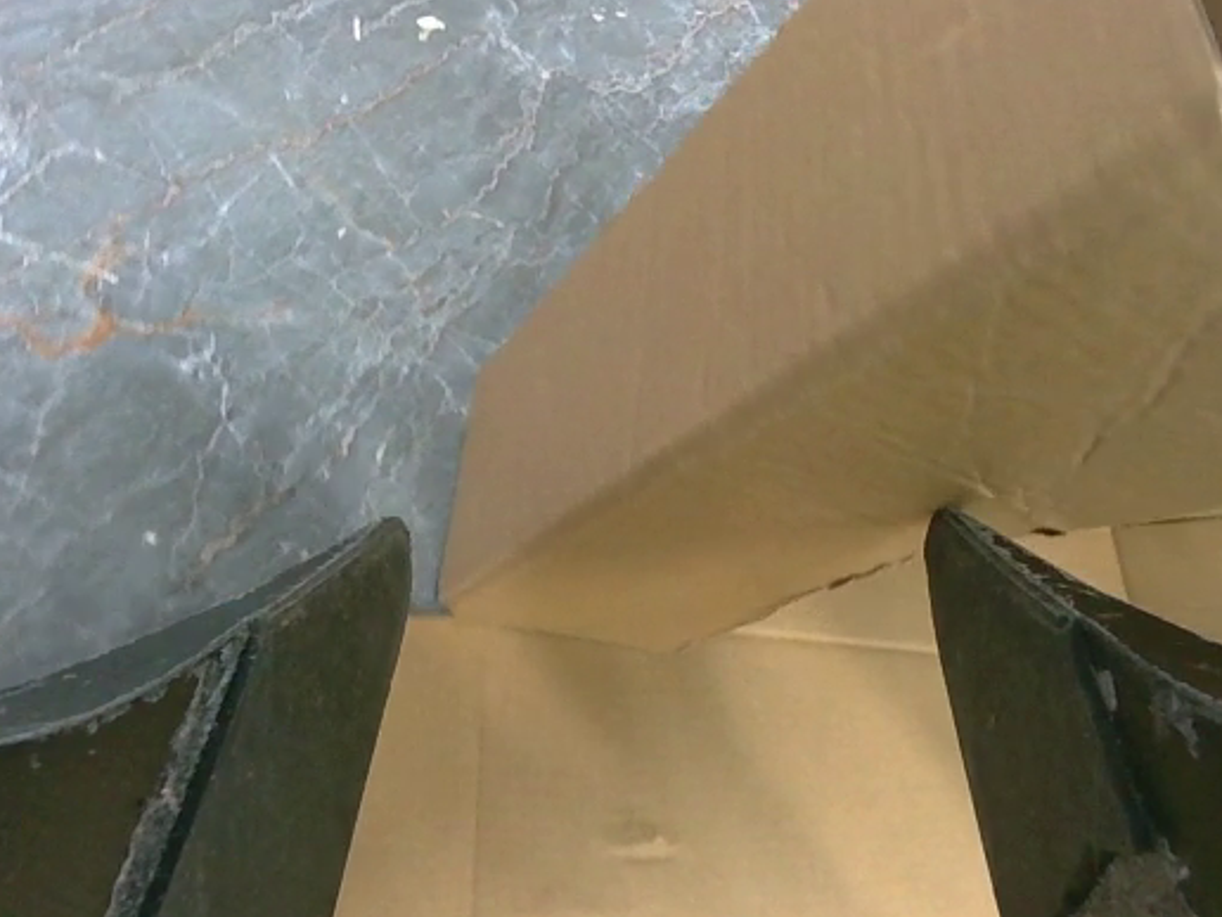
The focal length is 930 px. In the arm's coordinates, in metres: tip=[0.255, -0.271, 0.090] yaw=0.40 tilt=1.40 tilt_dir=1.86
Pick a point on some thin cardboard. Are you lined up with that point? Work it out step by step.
Thin cardboard: pixel (1031, 249)
Spot straight below the gripper: (668, 540)
Gap right in the picture ≈ -0.006 m, after correcting for the viewing angle (in raw pixels, the point is right of the landing spot)
Gap up in the picture ≈ 0.002 m
Picture right, in the arm's axes = (cos(yaw), sin(yaw)) = (cos(0.40), sin(0.40)) = (0.921, 0.389)
Picture up, in the arm's axes = (-sin(yaw), cos(yaw)) = (-0.389, 0.921)
Move = gap right × picture right + gap up × picture up = -0.006 × (0.921, 0.389) + 0.002 × (-0.389, 0.921) = (-0.006, 0.000) m
New position = tip + move = (0.255, -0.271) + (-0.006, 0.000) = (0.249, -0.271) m
Distance to move = √((-0.006)² + 0.000²) = 0.006 m
Lined up (within 0.02 m)? 0.006 < 0.02, so yes
